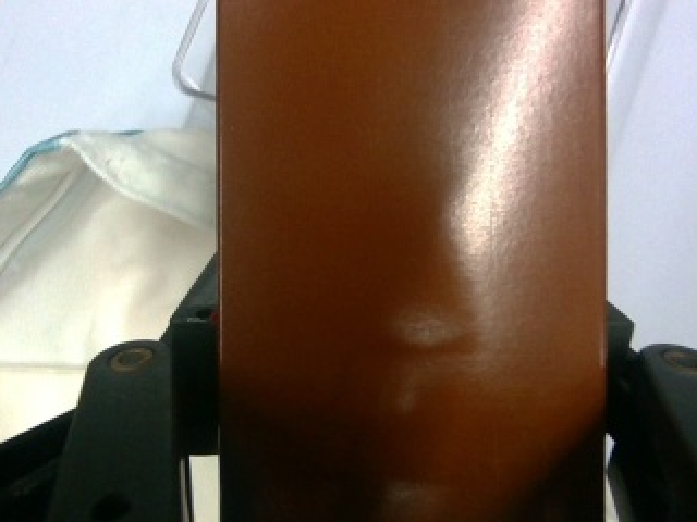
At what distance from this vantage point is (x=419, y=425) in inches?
2.75

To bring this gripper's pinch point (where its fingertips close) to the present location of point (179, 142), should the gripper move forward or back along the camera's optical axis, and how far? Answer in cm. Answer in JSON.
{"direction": "forward", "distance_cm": 7.2}

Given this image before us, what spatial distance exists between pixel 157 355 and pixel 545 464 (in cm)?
6.1

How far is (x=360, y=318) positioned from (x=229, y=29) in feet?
0.152

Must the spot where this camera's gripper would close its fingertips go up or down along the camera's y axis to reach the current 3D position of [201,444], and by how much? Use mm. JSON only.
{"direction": "down", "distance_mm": 23}

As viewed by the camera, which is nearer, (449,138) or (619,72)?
(449,138)

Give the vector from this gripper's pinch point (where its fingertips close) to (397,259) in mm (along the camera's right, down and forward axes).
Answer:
(1, -8, -45)

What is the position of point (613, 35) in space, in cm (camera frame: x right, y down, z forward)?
(13.5, -11.5, 24.4)

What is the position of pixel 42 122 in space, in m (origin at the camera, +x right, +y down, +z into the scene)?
(-0.184, -0.083, 0.277)

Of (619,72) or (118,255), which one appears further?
(619,72)

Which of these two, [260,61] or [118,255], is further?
[118,255]

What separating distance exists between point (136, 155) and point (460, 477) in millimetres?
136

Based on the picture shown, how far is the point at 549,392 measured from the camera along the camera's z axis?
7.0 cm

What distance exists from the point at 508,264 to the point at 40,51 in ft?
1.068

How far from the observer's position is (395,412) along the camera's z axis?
0.229 ft

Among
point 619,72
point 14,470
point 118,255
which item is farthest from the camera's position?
point 619,72

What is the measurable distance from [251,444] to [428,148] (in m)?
0.051

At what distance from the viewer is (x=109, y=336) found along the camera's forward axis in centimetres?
22.7

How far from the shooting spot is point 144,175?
0.488 feet

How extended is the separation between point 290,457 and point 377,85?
5.6 centimetres

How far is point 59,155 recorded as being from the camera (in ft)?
0.463

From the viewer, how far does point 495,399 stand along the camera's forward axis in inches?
2.75

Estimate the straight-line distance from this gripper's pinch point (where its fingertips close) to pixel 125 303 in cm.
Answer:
16.3

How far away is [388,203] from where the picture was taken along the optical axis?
68 millimetres

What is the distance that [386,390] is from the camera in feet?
0.228

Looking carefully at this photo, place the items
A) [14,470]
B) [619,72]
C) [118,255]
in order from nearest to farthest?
[14,470]
[118,255]
[619,72]

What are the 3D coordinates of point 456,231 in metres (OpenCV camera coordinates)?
(0.015, -0.004, 0.069)
